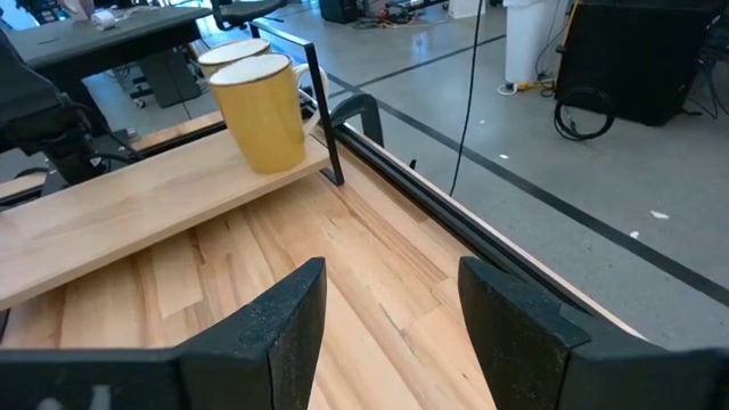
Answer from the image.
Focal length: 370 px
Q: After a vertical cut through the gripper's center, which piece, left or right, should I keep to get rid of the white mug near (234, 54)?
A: right
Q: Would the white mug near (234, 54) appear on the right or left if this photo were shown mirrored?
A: right
